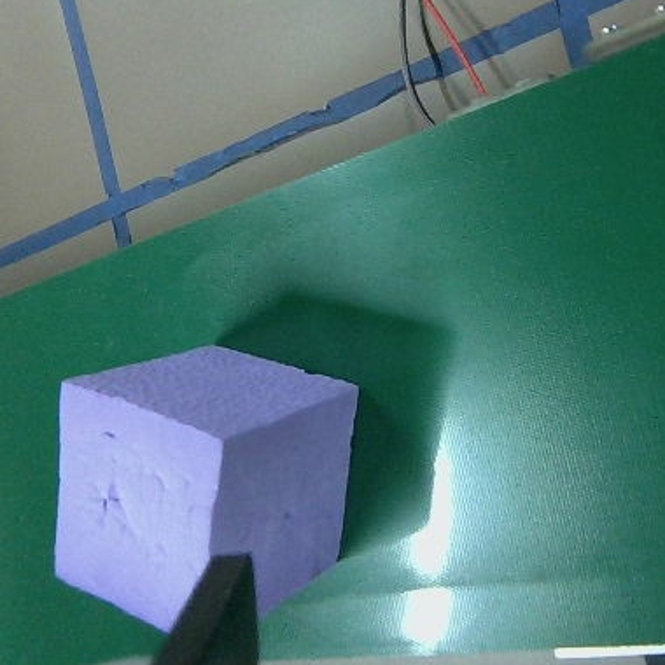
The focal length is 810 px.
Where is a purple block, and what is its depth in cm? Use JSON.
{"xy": [202, 454], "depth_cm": 20.1}
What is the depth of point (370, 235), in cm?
24.4
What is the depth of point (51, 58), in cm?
40.8
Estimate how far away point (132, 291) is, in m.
0.290
